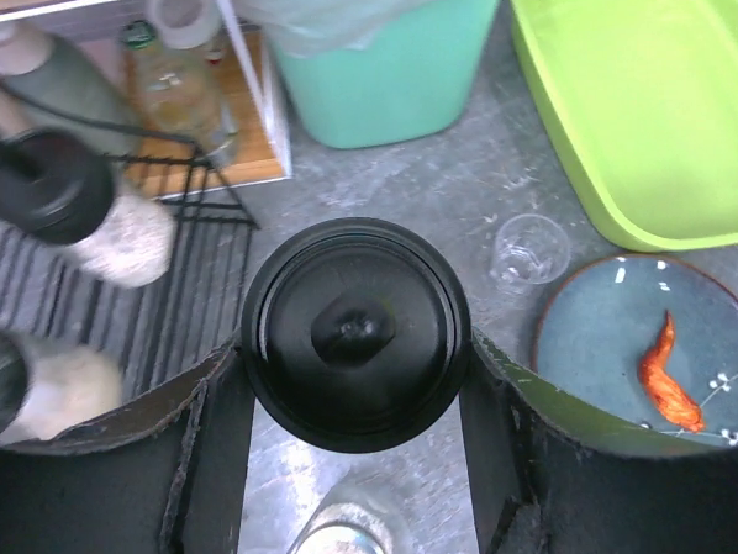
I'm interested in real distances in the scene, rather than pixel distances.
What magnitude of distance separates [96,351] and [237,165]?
254mm

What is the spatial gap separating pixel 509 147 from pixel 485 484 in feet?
1.54

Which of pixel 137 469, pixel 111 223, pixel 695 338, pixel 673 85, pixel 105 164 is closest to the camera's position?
pixel 137 469

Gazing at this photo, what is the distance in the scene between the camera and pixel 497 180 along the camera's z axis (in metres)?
0.51

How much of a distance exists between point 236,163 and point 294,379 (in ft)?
1.41

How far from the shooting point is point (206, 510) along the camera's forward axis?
92mm

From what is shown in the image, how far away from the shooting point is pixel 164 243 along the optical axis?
330 millimetres

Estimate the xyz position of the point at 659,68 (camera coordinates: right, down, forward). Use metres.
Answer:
(0.326, -0.234, 0.539)

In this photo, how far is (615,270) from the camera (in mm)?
459

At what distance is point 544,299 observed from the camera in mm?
474

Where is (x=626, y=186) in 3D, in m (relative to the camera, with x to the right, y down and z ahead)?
(0.267, -0.094, 0.500)

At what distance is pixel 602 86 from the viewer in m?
0.54

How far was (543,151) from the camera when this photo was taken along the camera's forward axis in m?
0.52

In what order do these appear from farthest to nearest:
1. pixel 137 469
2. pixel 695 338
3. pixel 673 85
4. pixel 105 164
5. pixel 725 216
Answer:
pixel 673 85 > pixel 725 216 > pixel 695 338 > pixel 105 164 > pixel 137 469

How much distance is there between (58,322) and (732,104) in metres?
0.75

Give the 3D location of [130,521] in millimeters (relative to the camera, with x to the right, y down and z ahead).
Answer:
(-31, 32, 63)

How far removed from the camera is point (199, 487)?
8.7 centimetres

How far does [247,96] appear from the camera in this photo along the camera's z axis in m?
0.54

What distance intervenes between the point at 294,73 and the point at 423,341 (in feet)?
1.13

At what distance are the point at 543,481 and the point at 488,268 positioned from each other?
42.3 cm

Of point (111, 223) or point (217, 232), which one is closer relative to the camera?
point (111, 223)

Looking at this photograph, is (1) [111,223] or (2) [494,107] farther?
(2) [494,107]
